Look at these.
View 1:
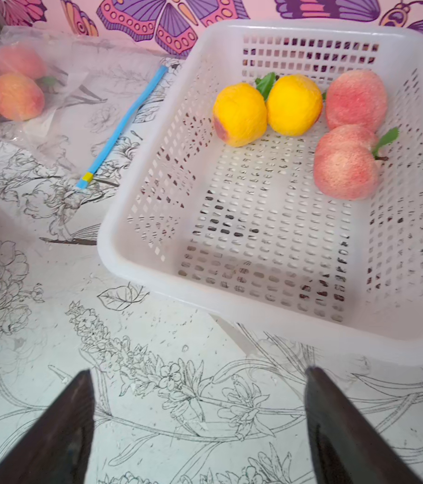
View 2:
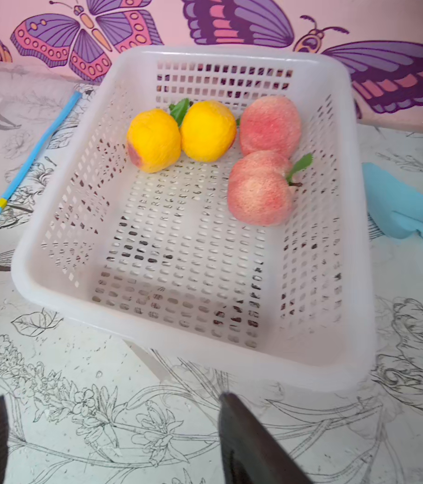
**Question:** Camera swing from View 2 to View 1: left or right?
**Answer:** Left

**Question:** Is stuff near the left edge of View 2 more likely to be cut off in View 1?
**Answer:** No

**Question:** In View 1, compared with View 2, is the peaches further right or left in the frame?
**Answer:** Right

